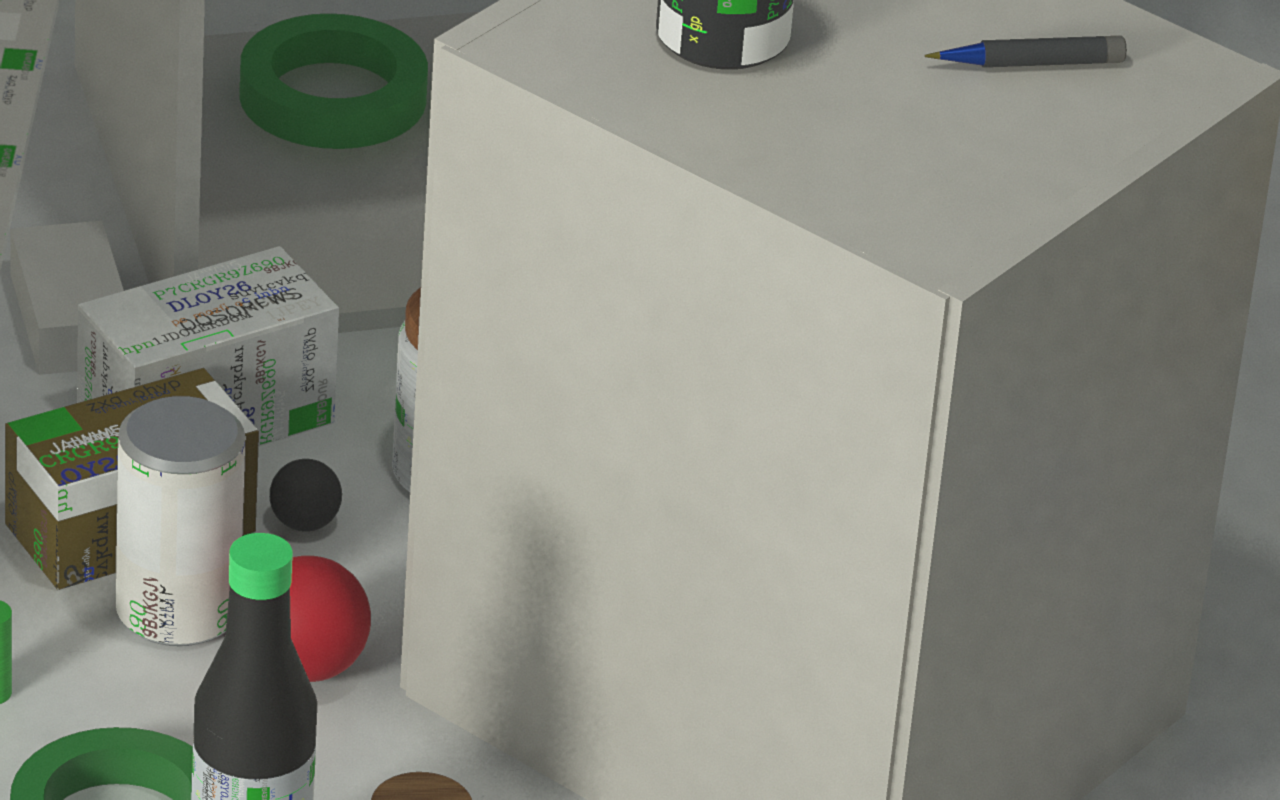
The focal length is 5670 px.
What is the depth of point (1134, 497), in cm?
285.1
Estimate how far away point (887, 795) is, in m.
2.78
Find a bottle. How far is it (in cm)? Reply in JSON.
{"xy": [256, 689], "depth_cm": 272.7}
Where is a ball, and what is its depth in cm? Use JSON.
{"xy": [305, 494], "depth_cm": 307.3}
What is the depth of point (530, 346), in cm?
280.6
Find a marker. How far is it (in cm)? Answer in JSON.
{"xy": [1038, 51], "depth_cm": 276.6}
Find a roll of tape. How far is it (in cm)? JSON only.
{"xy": [333, 114], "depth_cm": 336.7}
